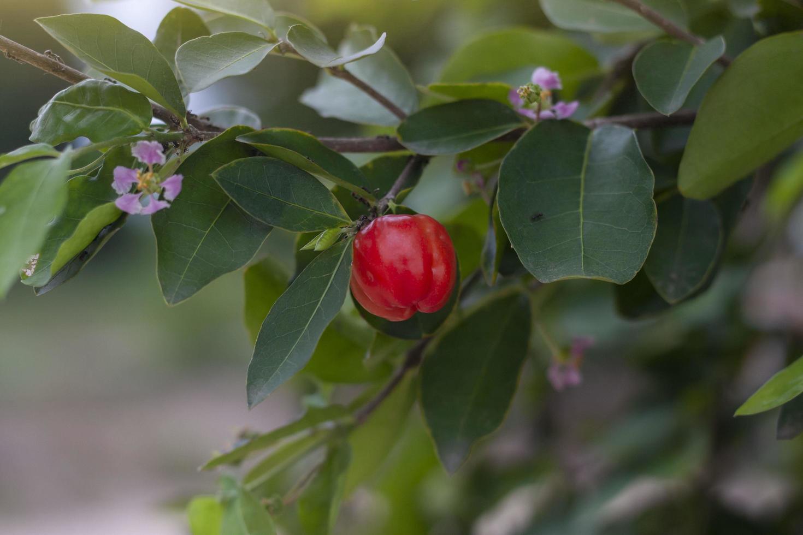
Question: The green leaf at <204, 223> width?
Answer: 2.4 cm

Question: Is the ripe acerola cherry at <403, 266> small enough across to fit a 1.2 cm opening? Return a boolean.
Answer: false

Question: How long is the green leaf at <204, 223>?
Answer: 3.8 cm

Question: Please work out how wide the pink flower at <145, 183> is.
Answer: 1.5 cm

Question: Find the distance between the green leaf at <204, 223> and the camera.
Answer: 21.9 cm

